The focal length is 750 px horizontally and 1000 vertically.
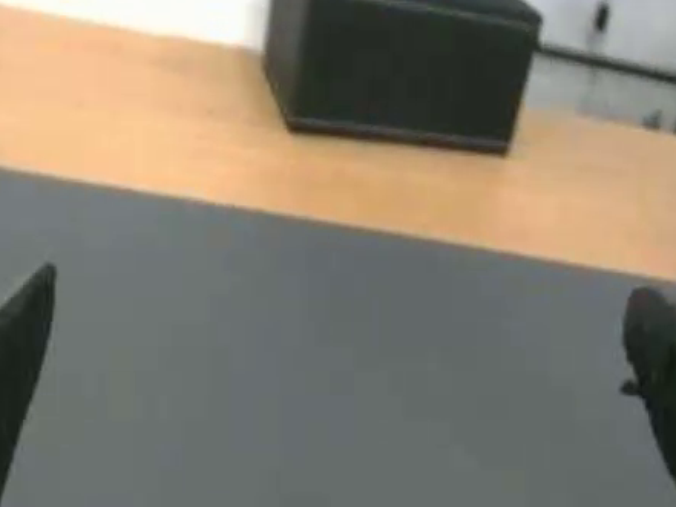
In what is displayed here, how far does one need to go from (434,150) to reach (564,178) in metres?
0.120

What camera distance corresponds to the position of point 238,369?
0.375 metres

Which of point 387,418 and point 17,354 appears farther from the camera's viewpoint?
point 387,418

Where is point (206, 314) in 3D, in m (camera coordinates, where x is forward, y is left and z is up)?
(0.402, 0.073, -0.025)

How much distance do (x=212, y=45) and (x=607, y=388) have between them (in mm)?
446

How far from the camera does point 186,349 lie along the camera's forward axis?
377mm

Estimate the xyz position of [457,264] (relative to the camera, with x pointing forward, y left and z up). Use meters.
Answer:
(0.505, -0.079, -0.006)

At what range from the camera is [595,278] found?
535 mm

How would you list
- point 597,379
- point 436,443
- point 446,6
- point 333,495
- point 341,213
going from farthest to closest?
point 446,6
point 341,213
point 597,379
point 436,443
point 333,495

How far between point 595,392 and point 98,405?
10.88 inches

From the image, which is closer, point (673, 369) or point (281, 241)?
point (673, 369)

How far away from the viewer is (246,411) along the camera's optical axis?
354mm

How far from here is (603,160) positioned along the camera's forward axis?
72.2cm

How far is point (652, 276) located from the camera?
0.563 m

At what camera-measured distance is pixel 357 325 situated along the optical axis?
429mm

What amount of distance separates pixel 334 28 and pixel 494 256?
0.180 m

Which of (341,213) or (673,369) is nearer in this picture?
(673,369)

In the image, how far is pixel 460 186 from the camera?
1.975 ft

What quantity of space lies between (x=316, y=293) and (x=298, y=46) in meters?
0.199

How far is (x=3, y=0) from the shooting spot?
2.255 ft

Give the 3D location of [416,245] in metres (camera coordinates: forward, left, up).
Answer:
(0.510, -0.052, 0.003)

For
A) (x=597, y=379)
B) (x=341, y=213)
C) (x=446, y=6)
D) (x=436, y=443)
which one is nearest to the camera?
(x=436, y=443)

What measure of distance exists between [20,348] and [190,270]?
318 mm
